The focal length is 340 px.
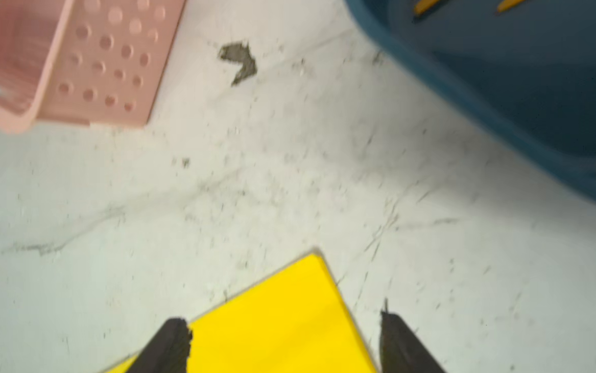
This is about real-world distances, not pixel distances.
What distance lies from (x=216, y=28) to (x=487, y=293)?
8.19 inches

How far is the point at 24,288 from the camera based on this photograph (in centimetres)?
28.0

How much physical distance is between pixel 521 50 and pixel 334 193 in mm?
111

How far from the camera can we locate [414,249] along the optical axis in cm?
18.3

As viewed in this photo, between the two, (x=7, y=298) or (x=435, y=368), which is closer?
(x=435, y=368)

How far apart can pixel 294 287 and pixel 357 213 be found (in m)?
0.053

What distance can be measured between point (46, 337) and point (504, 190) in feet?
1.066

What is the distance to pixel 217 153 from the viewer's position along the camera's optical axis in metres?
0.220

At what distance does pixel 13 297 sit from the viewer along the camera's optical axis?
11.18 inches

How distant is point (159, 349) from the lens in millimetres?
84

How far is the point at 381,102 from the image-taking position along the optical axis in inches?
7.39

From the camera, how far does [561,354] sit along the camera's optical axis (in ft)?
0.544

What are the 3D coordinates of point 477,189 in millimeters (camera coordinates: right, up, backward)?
(86, 0, -173)

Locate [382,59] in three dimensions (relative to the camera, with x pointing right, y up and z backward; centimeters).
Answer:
(4.6, 6.6, -18.7)

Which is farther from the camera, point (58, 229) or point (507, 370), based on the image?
point (58, 229)

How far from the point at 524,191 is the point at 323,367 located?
0.129 metres

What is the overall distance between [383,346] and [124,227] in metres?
0.208

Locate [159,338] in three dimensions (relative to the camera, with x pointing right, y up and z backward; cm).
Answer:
(-3.4, -3.4, -8.7)

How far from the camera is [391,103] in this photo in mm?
186

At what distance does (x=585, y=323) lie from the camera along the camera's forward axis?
0.533 feet

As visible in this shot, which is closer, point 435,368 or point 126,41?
point 435,368

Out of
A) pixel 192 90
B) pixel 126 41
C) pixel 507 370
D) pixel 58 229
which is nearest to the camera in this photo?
pixel 507 370

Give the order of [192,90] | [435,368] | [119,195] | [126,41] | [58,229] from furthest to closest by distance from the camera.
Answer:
1. [58,229]
2. [119,195]
3. [192,90]
4. [126,41]
5. [435,368]
